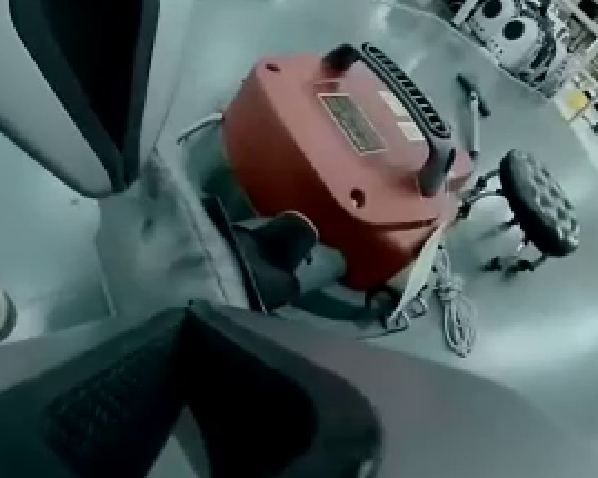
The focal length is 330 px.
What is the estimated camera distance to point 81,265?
1.629 feet

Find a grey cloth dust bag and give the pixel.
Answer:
(154, 239)

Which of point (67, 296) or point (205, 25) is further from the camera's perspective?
point (205, 25)

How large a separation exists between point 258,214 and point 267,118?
0.069m

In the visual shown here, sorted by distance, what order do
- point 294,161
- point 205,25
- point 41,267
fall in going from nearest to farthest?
point 294,161, point 41,267, point 205,25

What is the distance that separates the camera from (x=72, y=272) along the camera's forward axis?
0.485 m

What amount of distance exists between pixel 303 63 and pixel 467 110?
1.677 meters

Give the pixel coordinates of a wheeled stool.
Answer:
(541, 203)

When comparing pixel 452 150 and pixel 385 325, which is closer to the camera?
pixel 452 150

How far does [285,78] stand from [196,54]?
2.593 feet

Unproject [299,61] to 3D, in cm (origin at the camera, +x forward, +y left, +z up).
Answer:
(25.1, -0.6, 14.1)

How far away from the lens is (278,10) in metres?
1.178

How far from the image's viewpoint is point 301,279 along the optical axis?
231mm

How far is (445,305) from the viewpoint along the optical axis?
856mm

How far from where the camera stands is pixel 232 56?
0.919m

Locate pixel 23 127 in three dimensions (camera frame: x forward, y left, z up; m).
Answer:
(0.073, 0.080, 0.029)

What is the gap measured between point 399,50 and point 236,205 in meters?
1.662

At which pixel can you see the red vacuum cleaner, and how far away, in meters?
(354, 158), 0.233 meters

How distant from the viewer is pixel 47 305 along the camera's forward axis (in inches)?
17.70

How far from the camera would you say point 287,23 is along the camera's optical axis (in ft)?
3.794
